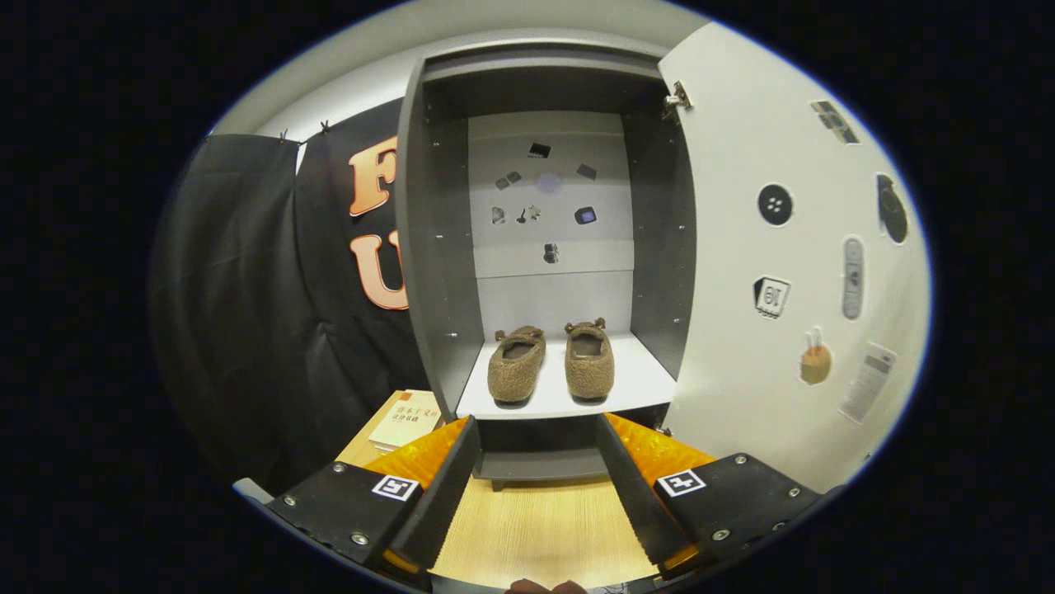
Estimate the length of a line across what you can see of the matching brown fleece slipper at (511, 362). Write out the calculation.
Actual span ≈ 6.8 cm
Opposite edges: (491, 358), (538, 369)
Apparent span = √((538 - 491)² + (369 - 358)²) = 48 px
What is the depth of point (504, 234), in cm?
54.7
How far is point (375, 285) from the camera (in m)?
0.802
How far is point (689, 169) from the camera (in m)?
0.265
